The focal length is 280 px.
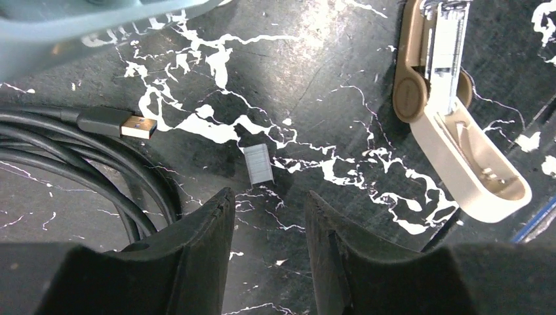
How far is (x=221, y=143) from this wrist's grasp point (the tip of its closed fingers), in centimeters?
3.6

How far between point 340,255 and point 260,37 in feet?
0.351

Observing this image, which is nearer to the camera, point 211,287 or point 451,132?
point 211,287

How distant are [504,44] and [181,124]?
18.4 centimetres

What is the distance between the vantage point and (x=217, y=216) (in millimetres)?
102

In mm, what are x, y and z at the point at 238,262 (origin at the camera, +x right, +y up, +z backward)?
(-23, -67, -186)

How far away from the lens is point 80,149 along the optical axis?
0.131 metres

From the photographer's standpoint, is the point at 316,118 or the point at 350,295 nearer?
the point at 350,295

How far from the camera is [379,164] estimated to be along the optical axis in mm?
175

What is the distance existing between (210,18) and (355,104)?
0.282ft

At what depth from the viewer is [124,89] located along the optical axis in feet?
0.436

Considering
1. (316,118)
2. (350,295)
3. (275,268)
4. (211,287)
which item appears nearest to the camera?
(350,295)

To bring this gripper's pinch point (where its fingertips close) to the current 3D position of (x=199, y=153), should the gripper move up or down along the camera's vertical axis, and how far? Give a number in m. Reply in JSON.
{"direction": "up", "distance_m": 0.021}

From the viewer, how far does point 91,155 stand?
0.133 meters

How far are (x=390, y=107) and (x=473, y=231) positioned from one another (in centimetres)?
13.7

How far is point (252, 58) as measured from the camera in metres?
0.137

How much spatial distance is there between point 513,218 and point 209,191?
23.5 centimetres

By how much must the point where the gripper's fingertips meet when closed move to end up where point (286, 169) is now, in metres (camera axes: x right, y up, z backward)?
(0.010, 0.012, -0.016)

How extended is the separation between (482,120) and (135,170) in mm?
204

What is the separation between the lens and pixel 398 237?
0.204 m

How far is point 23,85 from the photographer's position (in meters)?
0.125

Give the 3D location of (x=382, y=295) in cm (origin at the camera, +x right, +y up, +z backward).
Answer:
(2.0, -2.4, -5.1)

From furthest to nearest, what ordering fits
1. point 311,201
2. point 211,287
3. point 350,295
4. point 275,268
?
point 275,268 > point 311,201 > point 211,287 > point 350,295

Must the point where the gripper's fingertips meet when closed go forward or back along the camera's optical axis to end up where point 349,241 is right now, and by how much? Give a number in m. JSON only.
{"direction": "back", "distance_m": 0.070}

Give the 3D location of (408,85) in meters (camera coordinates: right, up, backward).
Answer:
(0.069, 0.038, -0.143)

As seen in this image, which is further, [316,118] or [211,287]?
[316,118]

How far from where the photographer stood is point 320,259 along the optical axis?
9.3cm
